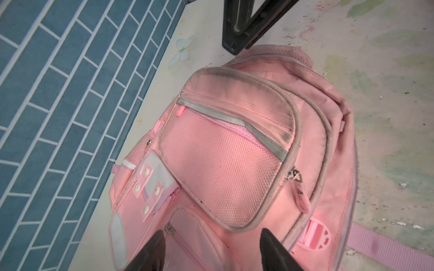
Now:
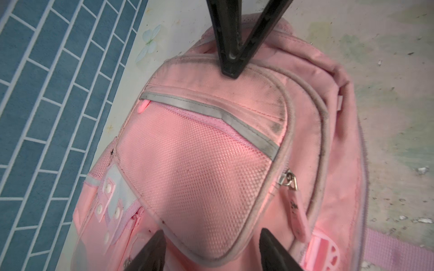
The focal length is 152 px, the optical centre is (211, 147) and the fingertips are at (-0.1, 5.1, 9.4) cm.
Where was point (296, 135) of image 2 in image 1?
[304, 145]
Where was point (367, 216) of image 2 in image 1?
[354, 211]
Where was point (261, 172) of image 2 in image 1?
[274, 170]
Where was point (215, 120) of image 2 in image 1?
[240, 128]
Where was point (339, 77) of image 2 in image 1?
[344, 107]
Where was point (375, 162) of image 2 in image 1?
[368, 175]
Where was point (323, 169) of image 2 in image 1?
[324, 172]
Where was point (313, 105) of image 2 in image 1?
[322, 125]
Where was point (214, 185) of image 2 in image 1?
[239, 177]
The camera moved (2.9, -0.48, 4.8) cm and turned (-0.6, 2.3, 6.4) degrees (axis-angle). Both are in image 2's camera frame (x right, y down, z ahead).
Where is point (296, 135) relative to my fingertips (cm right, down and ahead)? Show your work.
Match in image 1: (304, 145)
Lens distortion: small
Without the rotation = (304, 145) rotated by (0.6, -2.3, -6.4) degrees = (295, 134)
Parallax in x = 295 - 296 = -1 px, too small to triangulate
Depth ≈ 11.9 cm
Right of the camera = (x - centre x) * depth / focal length = (296 - 211) * 11.9 / 152 = 6.7 cm
Down from the camera = (y - centre y) * depth / focal length = (135 - 147) * 11.9 / 152 = -0.9 cm
From the fingertips = (right, down, depth) - fingertips = (6.7, -0.9, 11.9) - (-0.1, 5.1, 9.4) = (6.8, -6.0, 2.5) cm
Between the fingers? no
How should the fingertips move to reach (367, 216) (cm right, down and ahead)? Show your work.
Match in image 1: (354, 211)
Lens distortion: small, but non-square pixels can throw off triangulation
Depth ≈ 14.2 cm
Right of the camera ≈ 14.8 cm
Down from the camera ≈ 5.9 cm
From the fingertips = (right, down, depth) - fingertips = (14.8, 5.9, 14.2) - (-0.1, 5.1, 9.4) = (14.9, 0.8, 4.8) cm
Between the fingers? no
